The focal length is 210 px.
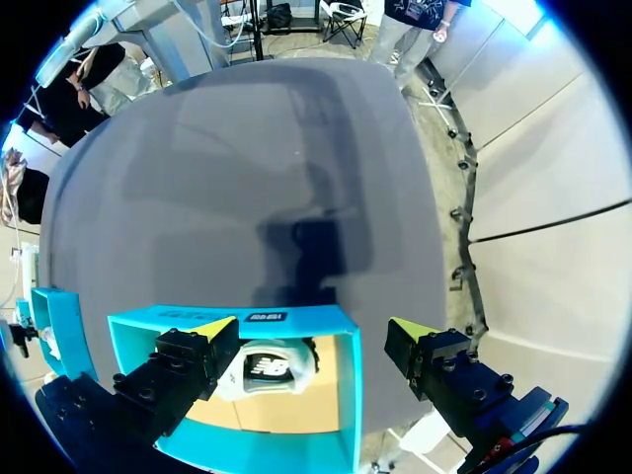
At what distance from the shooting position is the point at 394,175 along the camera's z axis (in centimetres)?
38.9

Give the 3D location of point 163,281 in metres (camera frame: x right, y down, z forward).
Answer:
(-0.302, 0.081, 0.333)

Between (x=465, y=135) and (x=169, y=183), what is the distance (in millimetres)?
1999

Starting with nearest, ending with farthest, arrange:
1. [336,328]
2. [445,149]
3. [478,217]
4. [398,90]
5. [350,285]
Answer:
[336,328], [350,285], [398,90], [478,217], [445,149]

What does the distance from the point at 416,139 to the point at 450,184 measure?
113.3 cm

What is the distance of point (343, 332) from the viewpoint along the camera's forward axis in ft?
0.69

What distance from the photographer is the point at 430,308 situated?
1.172 feet

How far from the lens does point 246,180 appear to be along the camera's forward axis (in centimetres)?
36.9

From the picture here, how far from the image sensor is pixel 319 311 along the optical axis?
0.989 ft

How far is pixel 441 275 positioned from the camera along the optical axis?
1.208ft

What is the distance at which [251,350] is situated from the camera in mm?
245

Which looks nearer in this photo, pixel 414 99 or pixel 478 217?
pixel 478 217

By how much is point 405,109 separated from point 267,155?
369mm

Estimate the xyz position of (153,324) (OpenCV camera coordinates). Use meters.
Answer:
(-0.208, 0.107, 0.195)

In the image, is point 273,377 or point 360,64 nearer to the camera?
point 273,377

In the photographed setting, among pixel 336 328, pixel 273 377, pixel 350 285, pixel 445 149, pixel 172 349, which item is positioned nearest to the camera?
pixel 172 349

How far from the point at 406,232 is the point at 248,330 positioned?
1.051ft

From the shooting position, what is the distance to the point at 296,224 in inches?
14.30

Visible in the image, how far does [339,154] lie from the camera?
0.39 metres

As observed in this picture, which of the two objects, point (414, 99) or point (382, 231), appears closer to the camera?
point (382, 231)

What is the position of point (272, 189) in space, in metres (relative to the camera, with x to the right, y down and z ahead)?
(-0.078, -0.096, 0.369)

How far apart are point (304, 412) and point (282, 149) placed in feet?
1.72

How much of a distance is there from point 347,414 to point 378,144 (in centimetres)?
51.1
